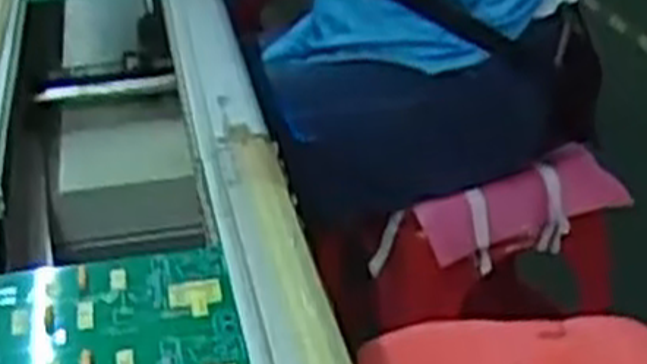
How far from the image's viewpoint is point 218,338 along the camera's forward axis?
0.596 metres

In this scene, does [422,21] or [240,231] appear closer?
[240,231]

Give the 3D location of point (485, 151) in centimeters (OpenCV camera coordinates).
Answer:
(19.5, -3.7, 141.3)

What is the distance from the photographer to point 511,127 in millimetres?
1378

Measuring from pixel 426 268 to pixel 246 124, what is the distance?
0.528 meters

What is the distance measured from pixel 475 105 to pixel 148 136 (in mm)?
420

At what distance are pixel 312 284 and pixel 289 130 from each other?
0.592m

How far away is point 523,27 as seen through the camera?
3.870ft

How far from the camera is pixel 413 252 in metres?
1.262

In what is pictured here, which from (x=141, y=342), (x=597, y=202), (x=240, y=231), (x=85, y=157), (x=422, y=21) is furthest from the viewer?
(x=597, y=202)

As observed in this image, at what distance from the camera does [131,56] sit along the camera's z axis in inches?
44.58

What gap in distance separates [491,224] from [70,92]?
1.522 ft

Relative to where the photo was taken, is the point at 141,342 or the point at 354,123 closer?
the point at 141,342

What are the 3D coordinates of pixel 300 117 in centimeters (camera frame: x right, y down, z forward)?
(-2.3, -6.6, 120.7)

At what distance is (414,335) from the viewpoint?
102.1 centimetres

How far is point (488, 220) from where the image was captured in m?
1.240

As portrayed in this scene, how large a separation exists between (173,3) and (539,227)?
463 mm

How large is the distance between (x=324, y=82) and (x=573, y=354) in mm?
395

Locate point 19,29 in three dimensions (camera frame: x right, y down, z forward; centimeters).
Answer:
(-27.3, -13.7, 106.6)

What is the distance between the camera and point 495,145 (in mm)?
1401

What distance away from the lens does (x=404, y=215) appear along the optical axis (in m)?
1.233

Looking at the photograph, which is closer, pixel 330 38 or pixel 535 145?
pixel 330 38

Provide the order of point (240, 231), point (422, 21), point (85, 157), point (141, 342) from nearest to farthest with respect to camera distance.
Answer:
point (141, 342), point (240, 231), point (85, 157), point (422, 21)
